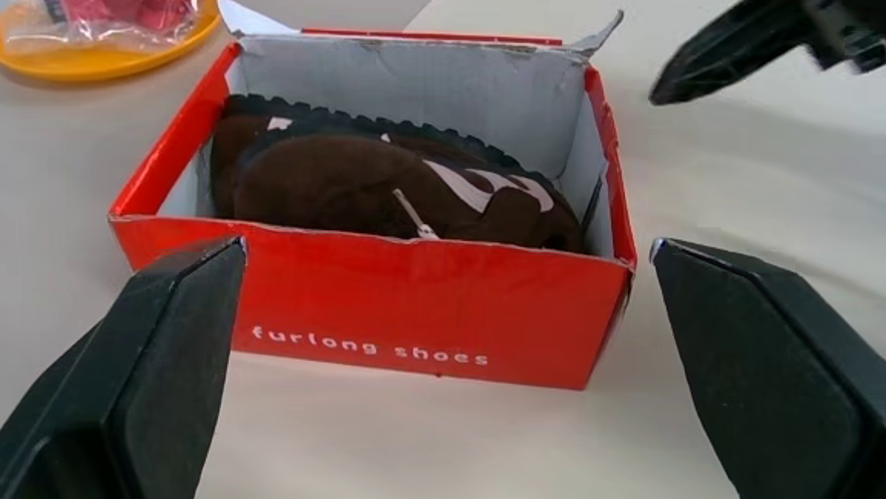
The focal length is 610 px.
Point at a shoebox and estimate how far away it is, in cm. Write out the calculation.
Pixel: (441, 307)
Edges: (132, 175), (627, 210)
Size in pixels = √((627 - 132)² + (210 - 175)²) = 496 px
True size ≈ 19.4 cm
Depth = focal length · true size / size in pixels = 610 · 19.4 / 496 = 23.9 cm
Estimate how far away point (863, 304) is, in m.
0.29
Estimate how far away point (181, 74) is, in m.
0.44
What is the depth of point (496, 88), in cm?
30.7
